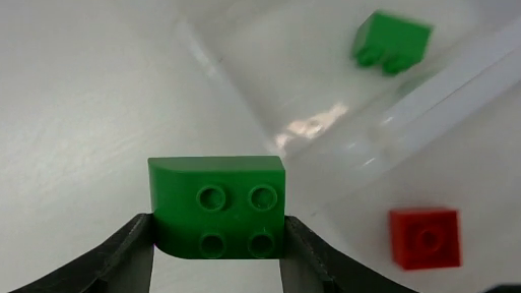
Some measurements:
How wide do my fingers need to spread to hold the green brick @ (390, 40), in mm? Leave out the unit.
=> 38
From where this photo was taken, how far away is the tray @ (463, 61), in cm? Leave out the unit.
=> 16.6
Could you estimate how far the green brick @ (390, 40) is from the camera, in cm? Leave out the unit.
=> 21.0
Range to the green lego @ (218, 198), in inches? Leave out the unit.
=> 5.1
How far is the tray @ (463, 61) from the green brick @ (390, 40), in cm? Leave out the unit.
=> 5.1
